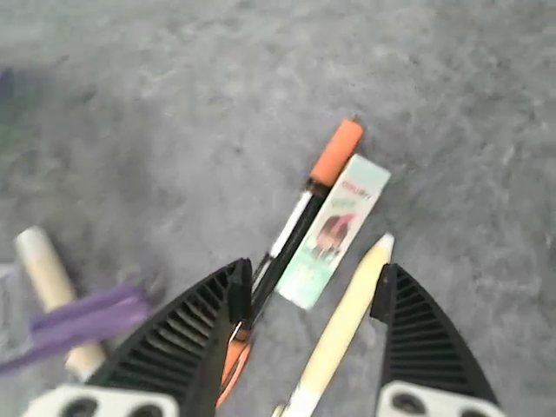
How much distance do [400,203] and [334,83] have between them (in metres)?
0.06

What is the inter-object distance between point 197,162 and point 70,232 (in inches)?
2.92

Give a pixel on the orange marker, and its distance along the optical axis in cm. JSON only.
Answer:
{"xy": [300, 214], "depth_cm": 15.8}

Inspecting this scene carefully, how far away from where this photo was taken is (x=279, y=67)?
0.17 meters

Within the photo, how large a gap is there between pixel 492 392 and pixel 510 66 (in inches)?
4.90

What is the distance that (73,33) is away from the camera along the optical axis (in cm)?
19.1

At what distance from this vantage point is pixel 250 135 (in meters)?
0.17

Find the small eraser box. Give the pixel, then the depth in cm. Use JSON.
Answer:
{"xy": [334, 230], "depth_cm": 15.0}

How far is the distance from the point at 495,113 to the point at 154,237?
0.15 meters

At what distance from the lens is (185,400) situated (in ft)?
0.25

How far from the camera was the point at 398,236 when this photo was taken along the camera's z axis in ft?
0.52

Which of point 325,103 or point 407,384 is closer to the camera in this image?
point 407,384

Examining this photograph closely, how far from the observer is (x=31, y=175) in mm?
197

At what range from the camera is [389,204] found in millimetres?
160

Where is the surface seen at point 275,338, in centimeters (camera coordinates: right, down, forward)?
(-0.5, 5.6, 17.1)

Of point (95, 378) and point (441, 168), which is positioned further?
point (441, 168)

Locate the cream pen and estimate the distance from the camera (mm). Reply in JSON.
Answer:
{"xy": [344, 326], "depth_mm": 156}

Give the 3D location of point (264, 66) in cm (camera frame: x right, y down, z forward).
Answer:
(-0.9, -6.2, 17.1)

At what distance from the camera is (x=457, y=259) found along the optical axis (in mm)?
155

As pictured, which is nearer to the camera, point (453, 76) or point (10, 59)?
point (453, 76)
